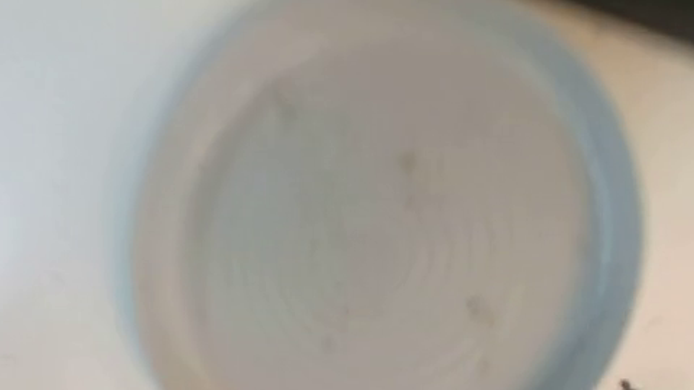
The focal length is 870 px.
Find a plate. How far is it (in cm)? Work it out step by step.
Position in the image: (386, 243)
Edge pixels: (156, 141), (613, 347)
Size in the image = √((613 − 156)² + (347 − 141)²) = 501 px
True size ≈ 18.7 cm
Depth = focal length × true size ÷ size in the image = 870 × 18.7 ÷ 501 = 32.5 cm
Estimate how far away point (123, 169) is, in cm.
35.6
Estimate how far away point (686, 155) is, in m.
0.296
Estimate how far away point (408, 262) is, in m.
0.316
